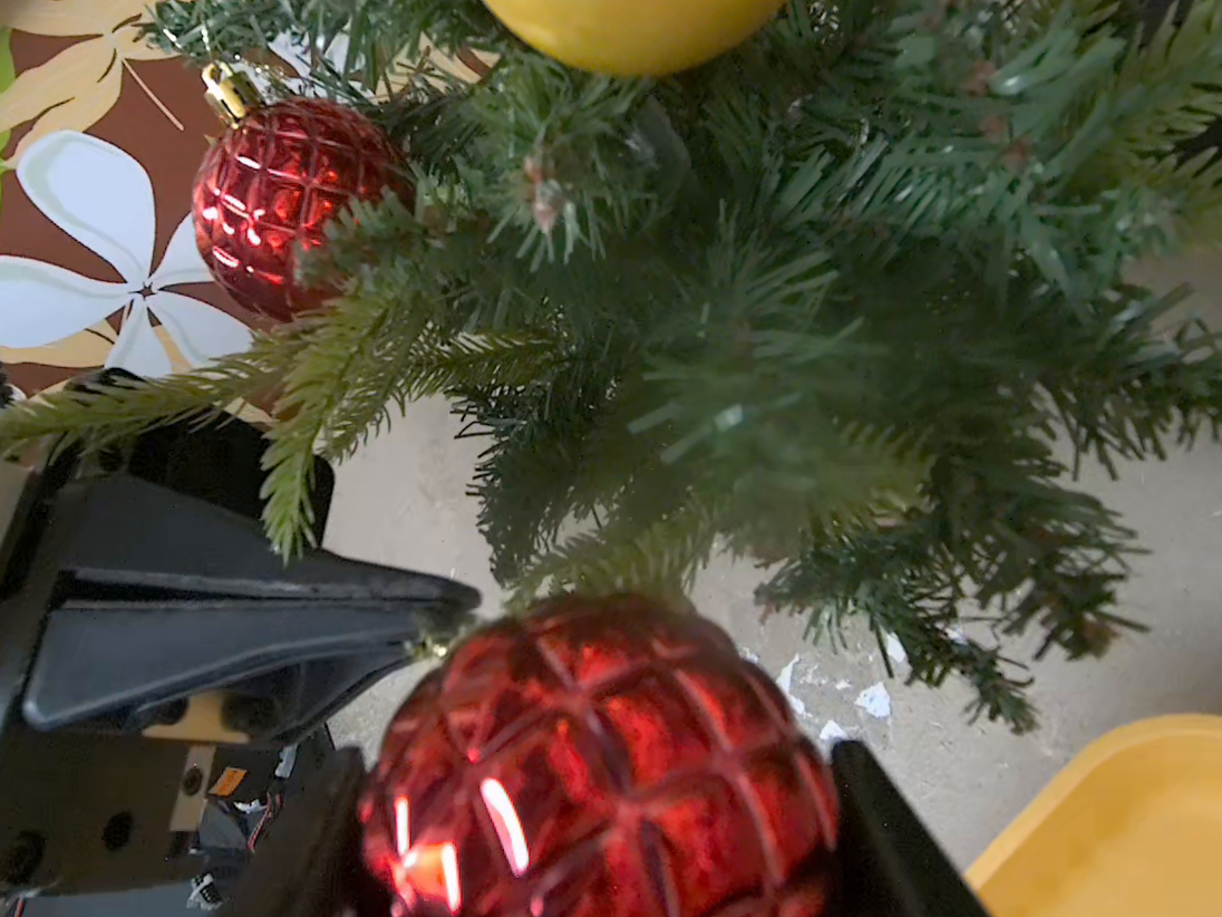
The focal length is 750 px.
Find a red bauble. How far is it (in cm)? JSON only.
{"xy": [306, 155], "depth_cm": 17.3}
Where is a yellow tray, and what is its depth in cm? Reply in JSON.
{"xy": [1212, 885], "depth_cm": 25.1}
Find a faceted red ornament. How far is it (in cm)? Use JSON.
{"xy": [595, 876], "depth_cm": 6.3}
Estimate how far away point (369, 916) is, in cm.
7.2
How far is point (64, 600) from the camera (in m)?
0.15
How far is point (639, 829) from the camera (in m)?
0.07
